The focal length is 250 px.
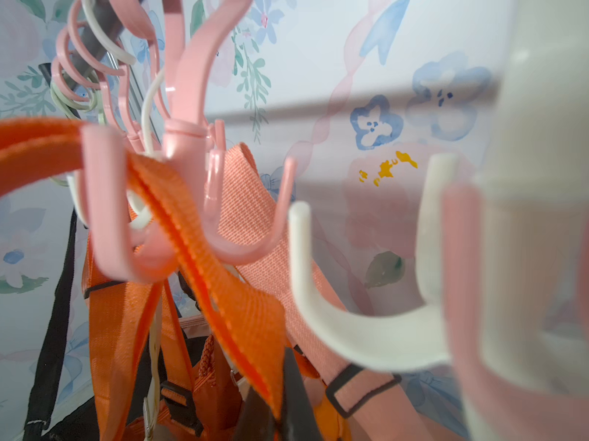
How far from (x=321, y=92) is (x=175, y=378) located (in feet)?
1.208

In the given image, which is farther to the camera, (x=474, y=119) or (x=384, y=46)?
(x=384, y=46)

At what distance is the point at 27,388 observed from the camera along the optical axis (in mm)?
554

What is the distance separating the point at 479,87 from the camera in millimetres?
234

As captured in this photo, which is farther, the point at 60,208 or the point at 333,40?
the point at 60,208

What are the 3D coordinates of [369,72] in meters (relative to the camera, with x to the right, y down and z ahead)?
(0.084, -0.157, 0.284)

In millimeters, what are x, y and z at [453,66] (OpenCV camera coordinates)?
(149, -135, 240)

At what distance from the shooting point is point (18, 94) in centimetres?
46.5

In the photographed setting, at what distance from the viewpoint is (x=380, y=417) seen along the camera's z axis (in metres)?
0.168

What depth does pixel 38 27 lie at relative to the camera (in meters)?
0.473

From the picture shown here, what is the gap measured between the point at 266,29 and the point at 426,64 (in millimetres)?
217

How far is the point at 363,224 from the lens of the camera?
373 millimetres

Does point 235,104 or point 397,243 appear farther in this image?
point 235,104

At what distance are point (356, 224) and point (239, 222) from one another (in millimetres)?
281

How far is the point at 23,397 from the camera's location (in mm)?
551

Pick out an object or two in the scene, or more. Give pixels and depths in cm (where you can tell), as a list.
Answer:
- peach strap (250, 214): 12.6 cm
- pink hook (186, 114)

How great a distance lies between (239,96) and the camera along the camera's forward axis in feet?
1.390

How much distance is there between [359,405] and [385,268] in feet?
0.801
